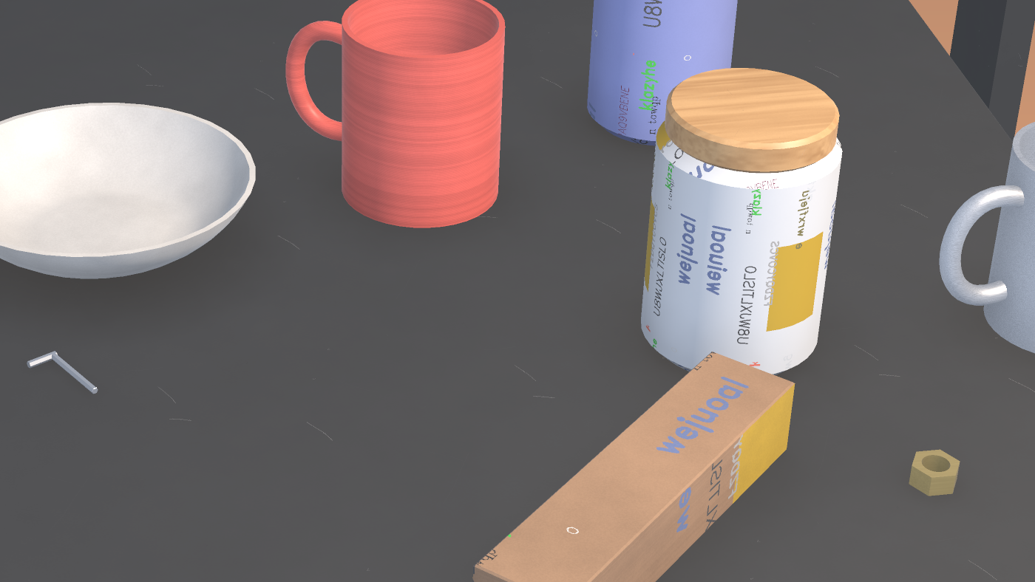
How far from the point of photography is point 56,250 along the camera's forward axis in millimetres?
1129

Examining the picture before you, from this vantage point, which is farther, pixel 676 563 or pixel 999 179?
pixel 999 179

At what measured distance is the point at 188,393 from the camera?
1.04 meters

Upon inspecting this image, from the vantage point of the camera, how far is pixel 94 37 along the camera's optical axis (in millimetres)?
1342

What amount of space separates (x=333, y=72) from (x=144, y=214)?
0.20 m

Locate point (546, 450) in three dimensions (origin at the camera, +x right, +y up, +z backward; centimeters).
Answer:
(1.3, -7.0, -101.0)

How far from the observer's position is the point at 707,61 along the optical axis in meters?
1.23

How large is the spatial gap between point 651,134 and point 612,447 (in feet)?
1.09

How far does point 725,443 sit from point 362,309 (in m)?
0.22

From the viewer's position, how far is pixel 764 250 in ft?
3.34

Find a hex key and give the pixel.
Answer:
(65, 367)

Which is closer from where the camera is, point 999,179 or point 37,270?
point 37,270

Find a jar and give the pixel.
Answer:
[741, 219]

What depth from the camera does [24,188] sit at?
1.17 meters

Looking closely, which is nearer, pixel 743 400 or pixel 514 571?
pixel 514 571

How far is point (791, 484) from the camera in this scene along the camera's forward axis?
99.6 cm

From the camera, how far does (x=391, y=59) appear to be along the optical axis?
3.682 ft

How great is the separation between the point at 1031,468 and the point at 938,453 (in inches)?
1.78

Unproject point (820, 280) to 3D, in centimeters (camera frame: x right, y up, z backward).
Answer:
(14.0, 0.5, -105.3)
